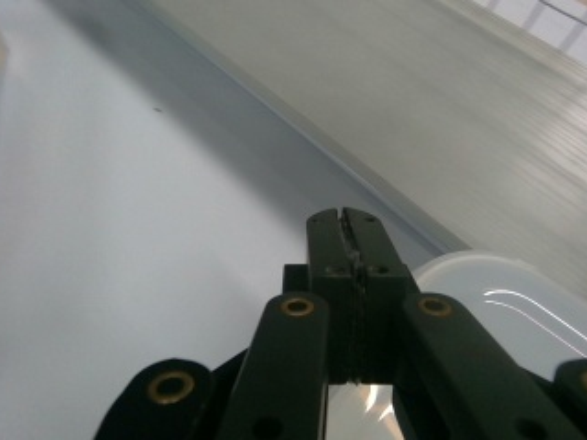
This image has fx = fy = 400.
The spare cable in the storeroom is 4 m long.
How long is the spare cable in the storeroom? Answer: 4 m
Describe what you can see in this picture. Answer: Your black gripper reaches over a pale, smooth surface, with a shiny translucent whitish object at the lower right and a long greyish panel running diagonally across the upper right.
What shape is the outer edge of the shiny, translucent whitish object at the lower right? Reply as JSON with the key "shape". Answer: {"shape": "rounded"}
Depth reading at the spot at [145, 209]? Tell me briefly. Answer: Around 7.1 inches.
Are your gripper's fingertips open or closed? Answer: Closed, or nearly so
